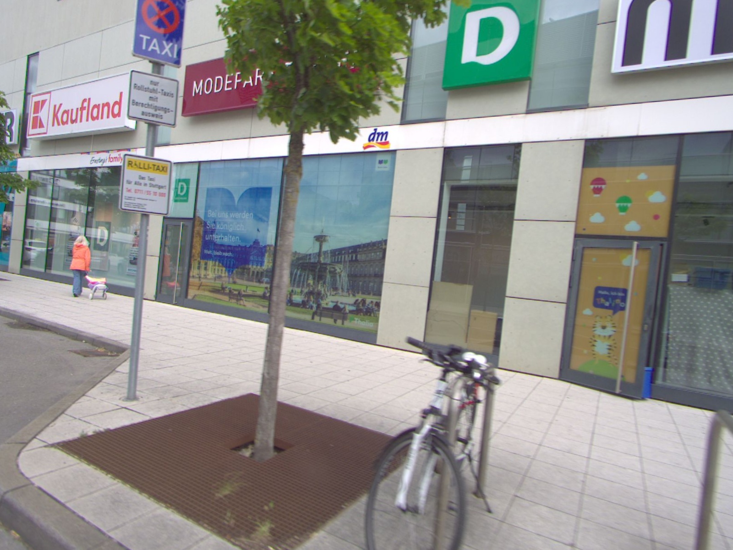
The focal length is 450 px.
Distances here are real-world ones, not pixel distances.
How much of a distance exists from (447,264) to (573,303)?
166 inches

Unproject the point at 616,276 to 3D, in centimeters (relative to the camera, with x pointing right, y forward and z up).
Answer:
(362, 669, -2)

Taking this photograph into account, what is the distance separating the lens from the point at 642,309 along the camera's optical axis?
21.1 feet

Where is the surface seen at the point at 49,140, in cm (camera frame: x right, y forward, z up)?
(-1099, 1542, 446)

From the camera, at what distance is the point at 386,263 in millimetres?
8682

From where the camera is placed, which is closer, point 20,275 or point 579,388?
point 579,388

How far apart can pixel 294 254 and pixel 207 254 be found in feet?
28.1

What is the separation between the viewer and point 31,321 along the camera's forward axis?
808 centimetres

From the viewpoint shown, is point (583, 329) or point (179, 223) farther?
point (179, 223)

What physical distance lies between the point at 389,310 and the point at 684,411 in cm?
468

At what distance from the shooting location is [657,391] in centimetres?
646

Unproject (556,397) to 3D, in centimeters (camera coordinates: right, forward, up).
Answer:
(255, 612, -158)

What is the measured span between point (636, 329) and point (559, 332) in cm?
106

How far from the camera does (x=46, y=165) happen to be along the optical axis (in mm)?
15495

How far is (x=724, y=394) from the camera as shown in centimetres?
629

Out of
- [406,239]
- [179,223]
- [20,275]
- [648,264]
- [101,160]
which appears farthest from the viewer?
[20,275]

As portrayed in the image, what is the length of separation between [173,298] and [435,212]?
7.40 meters

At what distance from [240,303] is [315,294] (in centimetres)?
221

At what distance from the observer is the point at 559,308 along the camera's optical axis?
7.19m

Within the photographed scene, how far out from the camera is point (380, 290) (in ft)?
28.9

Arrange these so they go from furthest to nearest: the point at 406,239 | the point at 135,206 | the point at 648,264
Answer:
1. the point at 406,239
2. the point at 648,264
3. the point at 135,206

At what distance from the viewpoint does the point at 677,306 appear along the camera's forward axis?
6.87 meters

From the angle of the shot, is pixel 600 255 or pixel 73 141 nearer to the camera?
pixel 600 255
